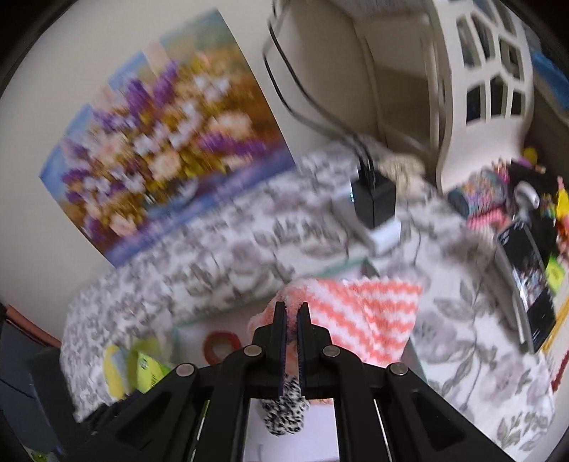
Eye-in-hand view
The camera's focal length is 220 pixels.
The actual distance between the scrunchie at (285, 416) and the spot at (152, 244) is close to 51.2 cm.
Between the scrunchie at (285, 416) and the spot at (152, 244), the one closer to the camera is the scrunchie at (285, 416).
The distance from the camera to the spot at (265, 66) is 32.7 cm.
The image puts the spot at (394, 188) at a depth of 21.8 cm.
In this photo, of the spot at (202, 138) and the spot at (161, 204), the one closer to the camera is the spot at (202, 138).
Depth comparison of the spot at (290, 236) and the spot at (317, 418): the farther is the spot at (290, 236).
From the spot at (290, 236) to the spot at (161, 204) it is 32.0 cm.
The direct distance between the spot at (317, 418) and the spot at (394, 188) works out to 26.9 cm.
